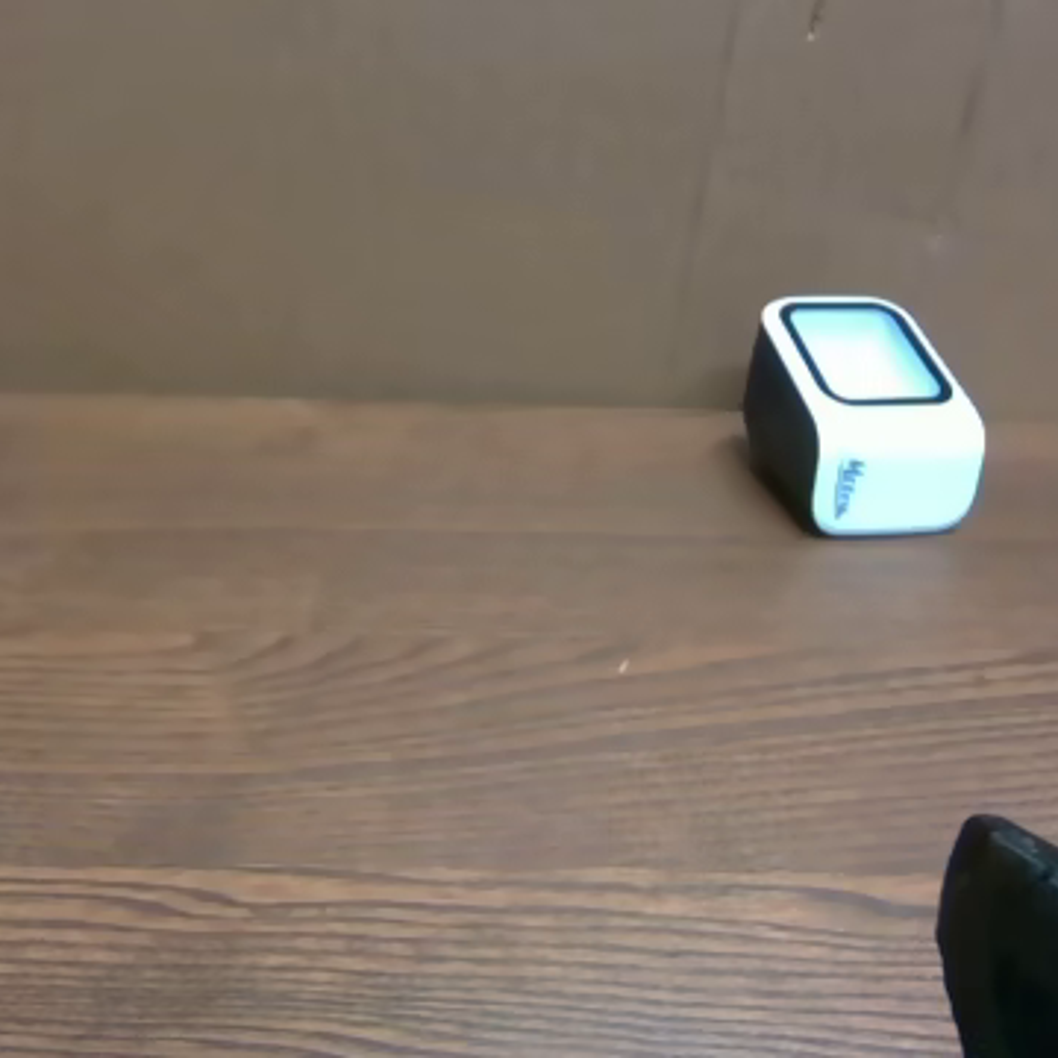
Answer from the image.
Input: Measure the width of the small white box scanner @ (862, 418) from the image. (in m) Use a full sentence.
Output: Side to side, the width of the small white box scanner @ (862, 418) is about 0.12 m.
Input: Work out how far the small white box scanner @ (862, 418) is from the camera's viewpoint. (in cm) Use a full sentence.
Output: The small white box scanner @ (862, 418) sits 47 cm from the camera.
